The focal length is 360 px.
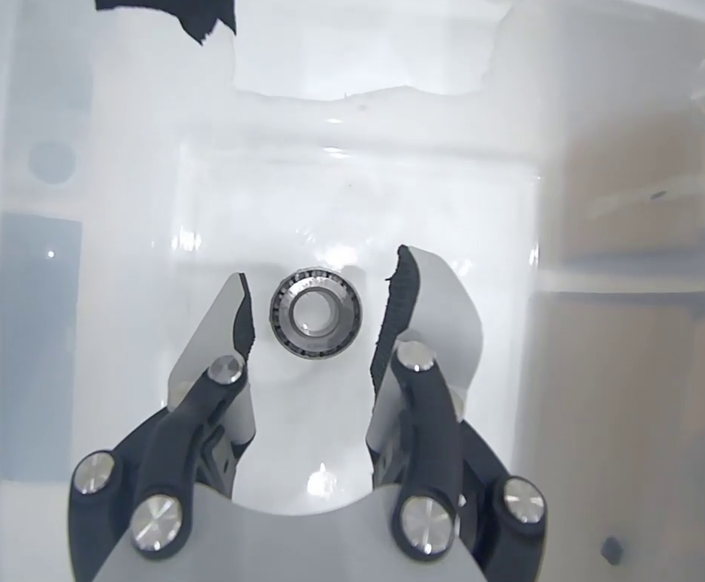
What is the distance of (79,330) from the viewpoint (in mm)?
146

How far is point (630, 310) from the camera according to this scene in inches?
5.25

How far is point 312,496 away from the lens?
0.165 metres

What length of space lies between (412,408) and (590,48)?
104mm

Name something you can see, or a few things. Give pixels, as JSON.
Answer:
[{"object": "clear plastic bin", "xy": [627, 194]}, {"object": "metal bearing ring", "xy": [314, 317]}]

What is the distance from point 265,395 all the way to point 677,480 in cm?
14.7

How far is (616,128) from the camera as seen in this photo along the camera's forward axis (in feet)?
0.436

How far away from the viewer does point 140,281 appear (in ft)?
0.489

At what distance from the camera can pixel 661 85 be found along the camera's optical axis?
10.8cm

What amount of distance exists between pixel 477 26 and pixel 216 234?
0.396ft

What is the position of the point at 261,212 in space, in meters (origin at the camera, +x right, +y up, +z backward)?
(-0.041, 0.036, -0.156)

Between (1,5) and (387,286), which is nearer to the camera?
(1,5)

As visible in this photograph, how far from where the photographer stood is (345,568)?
5.5 centimetres

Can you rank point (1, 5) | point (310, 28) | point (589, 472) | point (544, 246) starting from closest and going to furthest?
point (1, 5)
point (310, 28)
point (589, 472)
point (544, 246)

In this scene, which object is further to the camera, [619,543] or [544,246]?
[544,246]

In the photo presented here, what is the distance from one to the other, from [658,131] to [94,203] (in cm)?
21.8

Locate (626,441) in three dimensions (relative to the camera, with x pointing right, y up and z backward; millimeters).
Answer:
(95, -52, -132)

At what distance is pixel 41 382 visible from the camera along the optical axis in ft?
0.475
